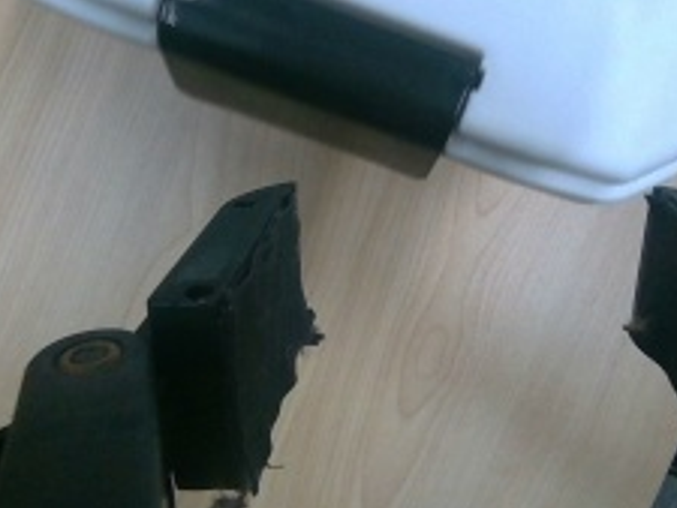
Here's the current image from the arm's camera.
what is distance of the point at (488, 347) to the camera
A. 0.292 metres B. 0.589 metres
A
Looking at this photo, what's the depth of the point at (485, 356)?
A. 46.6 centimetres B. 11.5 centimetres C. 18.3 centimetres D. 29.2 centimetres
D
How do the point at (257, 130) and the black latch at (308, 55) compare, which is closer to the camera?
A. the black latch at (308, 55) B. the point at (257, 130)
A
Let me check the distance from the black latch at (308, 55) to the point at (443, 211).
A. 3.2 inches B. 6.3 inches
B
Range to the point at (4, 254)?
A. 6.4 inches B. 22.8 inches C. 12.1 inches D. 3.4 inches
C
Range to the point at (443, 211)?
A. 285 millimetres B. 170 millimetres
A
